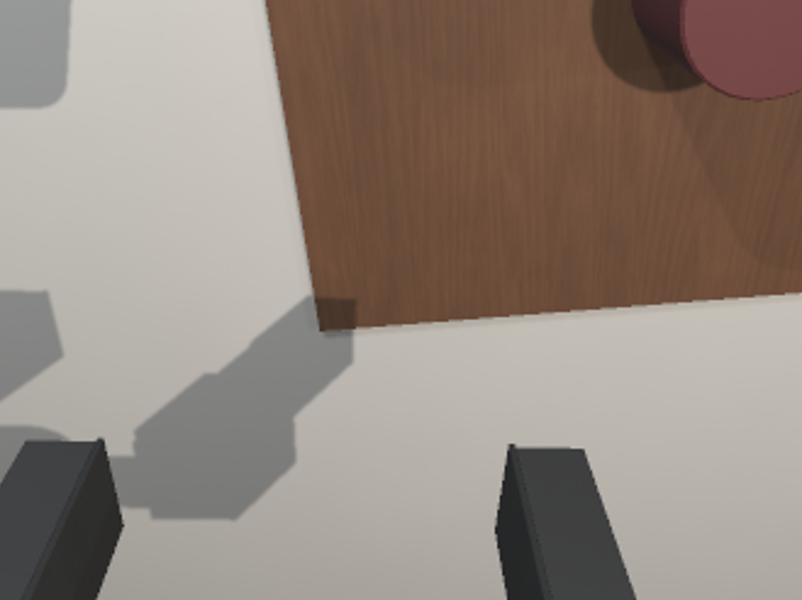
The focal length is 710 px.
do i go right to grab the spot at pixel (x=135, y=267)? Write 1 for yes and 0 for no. 0
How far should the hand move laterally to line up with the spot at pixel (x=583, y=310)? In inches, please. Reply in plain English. I need to move sideways to line up with the spot at pixel (x=583, y=310), and the move is 3.5 in to the right.
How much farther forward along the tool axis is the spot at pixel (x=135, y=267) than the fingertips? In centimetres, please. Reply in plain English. Measured along the approach axis, the fingertips are short of the spot at pixel (x=135, y=267) by 12.2 cm.
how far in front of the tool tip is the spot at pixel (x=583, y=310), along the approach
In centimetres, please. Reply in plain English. The forward offset of the spot at pixel (x=583, y=310) from the gripper's fingertips along the gripper's axis is 12.2 cm.
